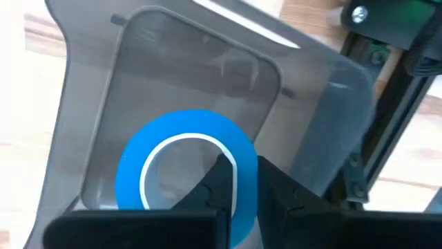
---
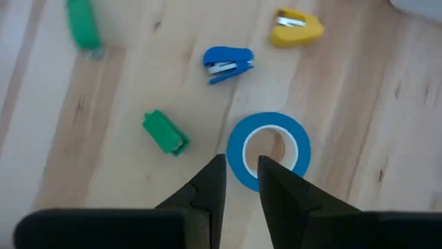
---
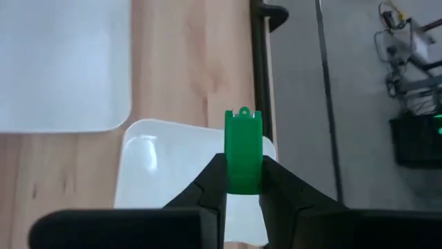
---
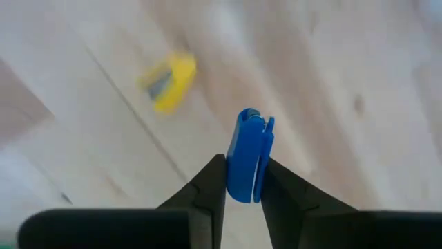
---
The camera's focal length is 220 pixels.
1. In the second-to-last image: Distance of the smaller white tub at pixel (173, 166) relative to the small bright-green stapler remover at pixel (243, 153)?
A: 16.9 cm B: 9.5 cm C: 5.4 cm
A
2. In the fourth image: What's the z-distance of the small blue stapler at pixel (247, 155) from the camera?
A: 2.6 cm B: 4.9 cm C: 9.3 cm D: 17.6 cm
C
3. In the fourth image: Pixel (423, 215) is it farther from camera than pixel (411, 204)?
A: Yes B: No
B
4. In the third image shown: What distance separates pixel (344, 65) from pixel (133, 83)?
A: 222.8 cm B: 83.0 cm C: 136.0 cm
A
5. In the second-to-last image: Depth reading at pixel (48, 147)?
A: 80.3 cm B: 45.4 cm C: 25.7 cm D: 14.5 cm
C
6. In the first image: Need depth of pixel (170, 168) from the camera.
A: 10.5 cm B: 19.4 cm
B
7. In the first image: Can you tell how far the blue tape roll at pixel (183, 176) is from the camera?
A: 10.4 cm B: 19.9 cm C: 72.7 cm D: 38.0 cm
B
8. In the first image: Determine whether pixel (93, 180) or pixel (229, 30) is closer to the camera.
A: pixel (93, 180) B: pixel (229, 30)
B
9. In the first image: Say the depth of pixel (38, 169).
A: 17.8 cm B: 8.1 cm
A
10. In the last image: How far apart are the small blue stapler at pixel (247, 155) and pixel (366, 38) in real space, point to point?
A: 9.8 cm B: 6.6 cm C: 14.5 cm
C
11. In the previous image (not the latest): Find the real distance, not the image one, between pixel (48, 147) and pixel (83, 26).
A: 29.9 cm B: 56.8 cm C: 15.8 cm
C
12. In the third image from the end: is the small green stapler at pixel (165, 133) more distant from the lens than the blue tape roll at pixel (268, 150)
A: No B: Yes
A
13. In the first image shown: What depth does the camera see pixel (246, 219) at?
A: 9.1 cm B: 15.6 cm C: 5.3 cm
A
